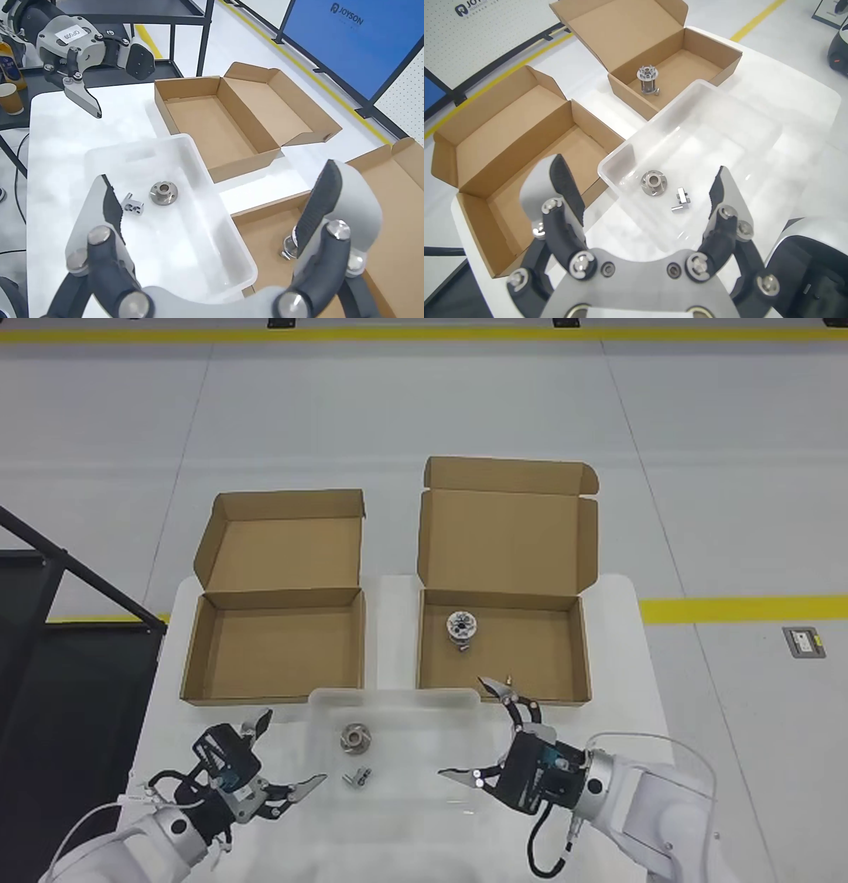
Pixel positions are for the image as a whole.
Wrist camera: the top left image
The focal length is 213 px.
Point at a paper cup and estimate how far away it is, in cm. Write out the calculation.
Position in the image: (11, 99)
Endpoints: (1, 84), (13, 115)
Size in pixels = √((13 − 1)² + (115 − 84)²) = 33 px
True size ≈ 11.4 cm
Distance = focal length × true size ÷ size in pixels = 213 × 11.4 ÷ 33 = 73.6 cm
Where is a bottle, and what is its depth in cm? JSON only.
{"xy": [7, 65], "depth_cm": 74.0}
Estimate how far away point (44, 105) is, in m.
0.506
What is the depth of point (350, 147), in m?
1.535
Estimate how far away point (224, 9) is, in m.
2.882
